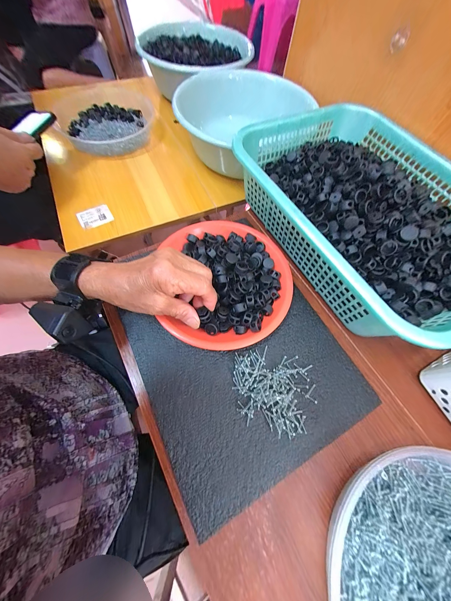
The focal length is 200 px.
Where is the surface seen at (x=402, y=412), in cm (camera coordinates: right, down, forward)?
(22.5, 14.3, 25.4)

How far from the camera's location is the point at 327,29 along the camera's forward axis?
0.385m

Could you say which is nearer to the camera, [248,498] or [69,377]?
[248,498]

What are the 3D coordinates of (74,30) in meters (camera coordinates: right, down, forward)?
(-0.716, -1.279, 0.943)

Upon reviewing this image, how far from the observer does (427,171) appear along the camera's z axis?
0.326 meters

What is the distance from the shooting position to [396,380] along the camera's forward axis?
10.65 inches

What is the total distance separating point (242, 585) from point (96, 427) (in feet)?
0.747

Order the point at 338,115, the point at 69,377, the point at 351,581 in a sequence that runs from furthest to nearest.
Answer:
the point at 338,115 > the point at 69,377 > the point at 351,581

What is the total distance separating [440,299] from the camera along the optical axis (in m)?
0.234

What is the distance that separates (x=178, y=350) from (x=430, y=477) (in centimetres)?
31.6

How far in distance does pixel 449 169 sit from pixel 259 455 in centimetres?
49.0

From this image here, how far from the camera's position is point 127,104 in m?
0.527

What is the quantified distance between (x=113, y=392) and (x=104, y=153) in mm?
517

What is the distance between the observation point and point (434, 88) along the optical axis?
1.016ft

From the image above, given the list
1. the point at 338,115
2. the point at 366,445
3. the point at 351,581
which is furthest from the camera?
the point at 338,115

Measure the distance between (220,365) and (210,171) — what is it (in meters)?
0.450

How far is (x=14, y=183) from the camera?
0.327m

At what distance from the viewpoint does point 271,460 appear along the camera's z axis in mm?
217

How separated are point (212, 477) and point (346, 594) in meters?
0.148

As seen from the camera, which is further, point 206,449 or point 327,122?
point 327,122

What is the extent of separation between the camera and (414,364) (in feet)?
0.908

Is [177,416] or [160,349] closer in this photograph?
[177,416]

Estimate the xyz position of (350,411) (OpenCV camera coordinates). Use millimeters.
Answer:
(151, 134, 241)
